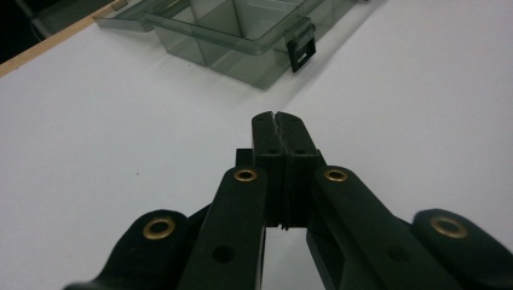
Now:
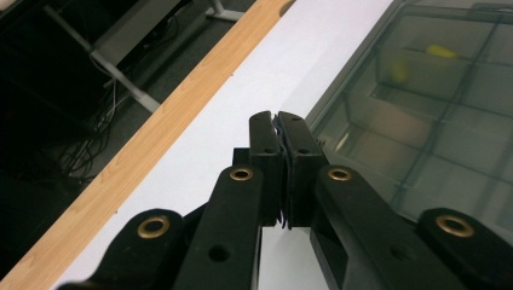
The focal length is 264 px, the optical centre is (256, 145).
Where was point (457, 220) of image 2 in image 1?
on the gripper
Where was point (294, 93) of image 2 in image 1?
out of view
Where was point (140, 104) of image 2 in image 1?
hidden
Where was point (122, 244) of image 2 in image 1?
on the gripper
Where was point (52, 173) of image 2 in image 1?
out of view
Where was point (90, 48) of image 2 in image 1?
[31, 16]
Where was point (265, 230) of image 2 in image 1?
[147, 62]
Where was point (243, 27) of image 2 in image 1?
out of view
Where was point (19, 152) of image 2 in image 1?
out of view
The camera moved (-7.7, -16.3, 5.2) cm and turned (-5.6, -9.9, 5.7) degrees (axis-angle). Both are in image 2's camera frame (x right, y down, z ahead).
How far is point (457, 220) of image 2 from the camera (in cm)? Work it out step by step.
In image 1: it moves with the camera, so can't triangulate
Depth ≈ 6.0 cm
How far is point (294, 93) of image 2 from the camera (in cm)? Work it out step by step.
In image 1: out of view, so can't triangulate
Depth ≈ 26.7 cm
